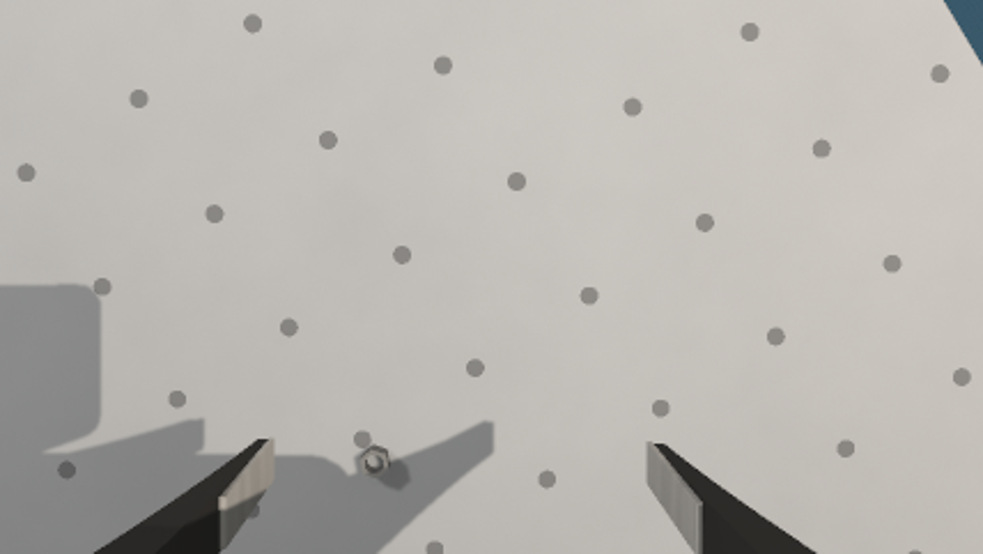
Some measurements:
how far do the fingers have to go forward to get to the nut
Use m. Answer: ~0.069 m
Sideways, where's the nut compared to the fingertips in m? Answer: 0.031 m to the left
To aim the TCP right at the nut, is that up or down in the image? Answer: Down
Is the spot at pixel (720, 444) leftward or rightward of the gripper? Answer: Right
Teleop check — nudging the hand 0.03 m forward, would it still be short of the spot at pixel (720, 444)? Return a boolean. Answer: True
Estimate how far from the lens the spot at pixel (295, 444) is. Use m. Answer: ~0.226 m
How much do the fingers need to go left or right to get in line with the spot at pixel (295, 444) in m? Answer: 0.061 m to the left
